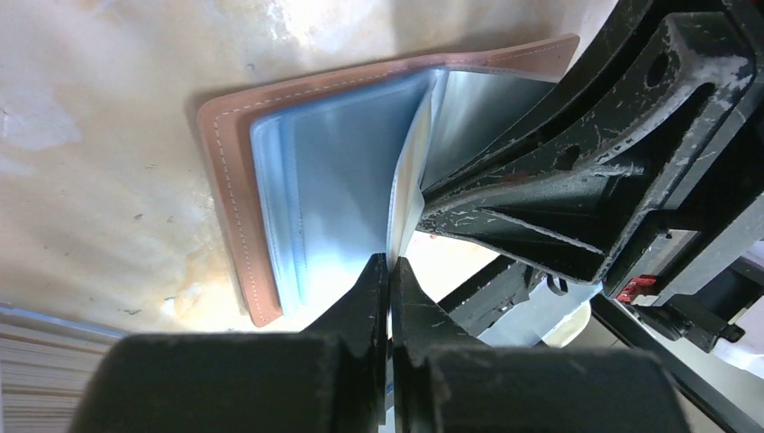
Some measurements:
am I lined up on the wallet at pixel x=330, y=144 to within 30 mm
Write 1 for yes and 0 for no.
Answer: 0
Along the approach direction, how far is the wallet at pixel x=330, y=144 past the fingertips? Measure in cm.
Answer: The wallet at pixel x=330, y=144 is 2.1 cm ahead.
